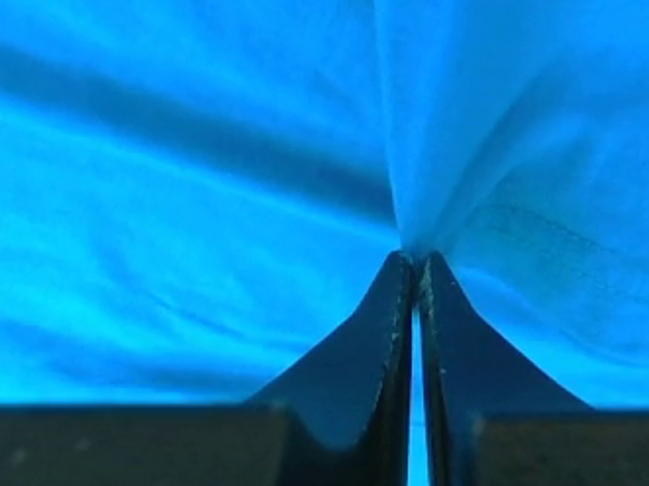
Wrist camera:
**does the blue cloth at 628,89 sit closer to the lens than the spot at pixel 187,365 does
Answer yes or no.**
Yes.

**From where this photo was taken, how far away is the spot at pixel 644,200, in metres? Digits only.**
0.164

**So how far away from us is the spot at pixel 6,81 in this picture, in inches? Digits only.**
6.1

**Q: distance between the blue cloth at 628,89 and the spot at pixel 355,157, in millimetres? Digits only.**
59

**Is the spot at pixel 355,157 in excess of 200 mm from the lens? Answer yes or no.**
No.

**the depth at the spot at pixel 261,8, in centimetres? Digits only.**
14.5

